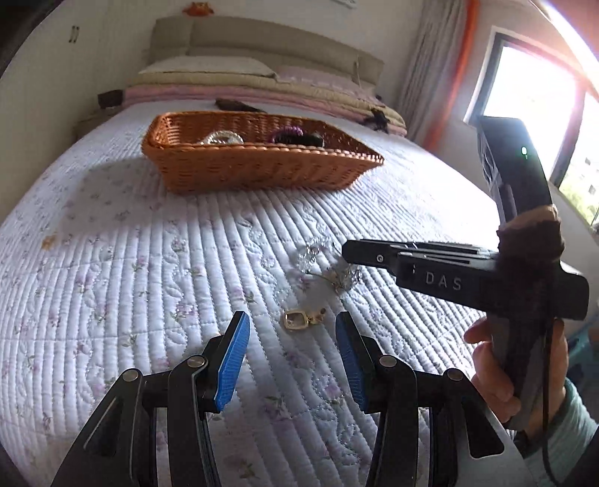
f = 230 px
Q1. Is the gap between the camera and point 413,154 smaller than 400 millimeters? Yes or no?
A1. No

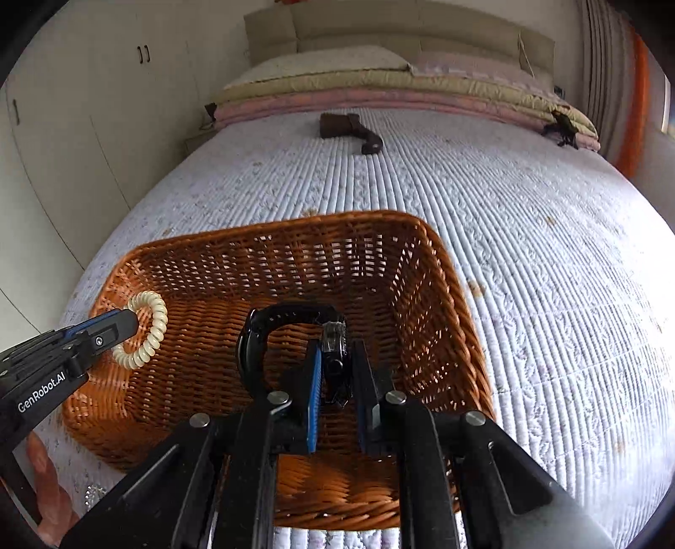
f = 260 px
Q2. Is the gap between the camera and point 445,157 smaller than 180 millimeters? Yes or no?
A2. No

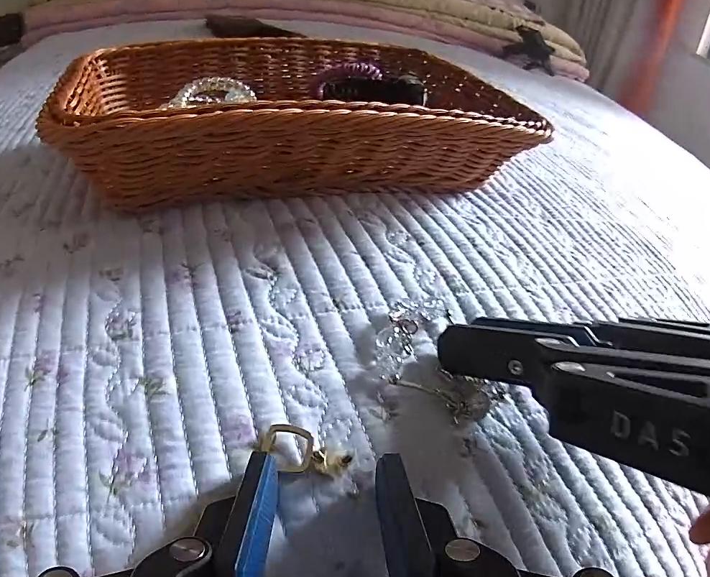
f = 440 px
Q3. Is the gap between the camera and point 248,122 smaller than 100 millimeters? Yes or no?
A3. No

